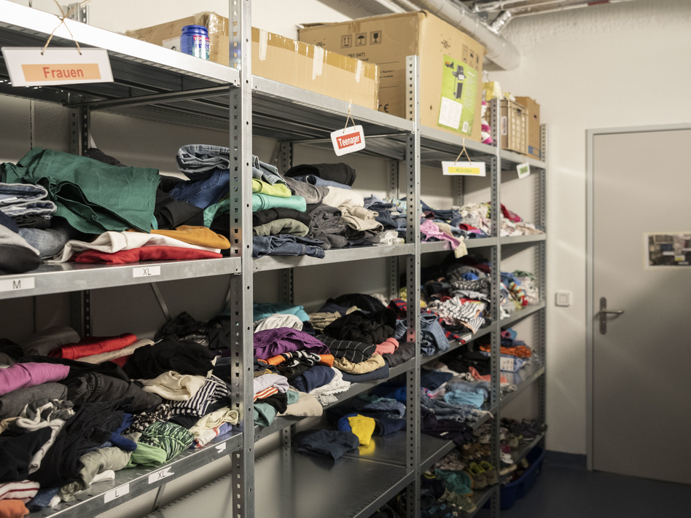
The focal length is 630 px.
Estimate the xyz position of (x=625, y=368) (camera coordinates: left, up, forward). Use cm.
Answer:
(-197, -77, 454)

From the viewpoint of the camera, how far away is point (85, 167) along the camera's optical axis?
1.43m

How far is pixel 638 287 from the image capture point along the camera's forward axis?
14.7 feet

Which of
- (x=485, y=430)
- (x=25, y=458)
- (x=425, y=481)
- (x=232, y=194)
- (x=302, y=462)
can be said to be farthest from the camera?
(x=485, y=430)

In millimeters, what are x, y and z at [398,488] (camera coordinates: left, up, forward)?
(-206, -902, 2491)

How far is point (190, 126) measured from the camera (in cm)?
235

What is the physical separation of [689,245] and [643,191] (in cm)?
47

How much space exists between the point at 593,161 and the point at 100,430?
4.12m

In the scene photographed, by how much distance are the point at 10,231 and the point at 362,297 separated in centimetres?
204

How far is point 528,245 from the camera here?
15.7 ft

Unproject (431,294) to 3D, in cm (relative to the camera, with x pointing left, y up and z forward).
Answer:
(-50, -21, 374)

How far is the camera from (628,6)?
4421 mm

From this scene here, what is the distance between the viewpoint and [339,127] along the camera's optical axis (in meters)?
2.55

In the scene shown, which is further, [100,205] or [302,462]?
[302,462]

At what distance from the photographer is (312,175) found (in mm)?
2292

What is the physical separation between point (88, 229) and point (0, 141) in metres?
0.58

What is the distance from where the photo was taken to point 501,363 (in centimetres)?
420

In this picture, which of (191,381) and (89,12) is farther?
(89,12)

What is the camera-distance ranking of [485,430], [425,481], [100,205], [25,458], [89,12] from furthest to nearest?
[485,430]
[425,481]
[89,12]
[100,205]
[25,458]

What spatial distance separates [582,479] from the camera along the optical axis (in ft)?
14.7

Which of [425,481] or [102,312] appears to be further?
[425,481]

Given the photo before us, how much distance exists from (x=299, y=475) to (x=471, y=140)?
5.94ft

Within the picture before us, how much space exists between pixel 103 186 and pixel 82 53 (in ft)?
1.03
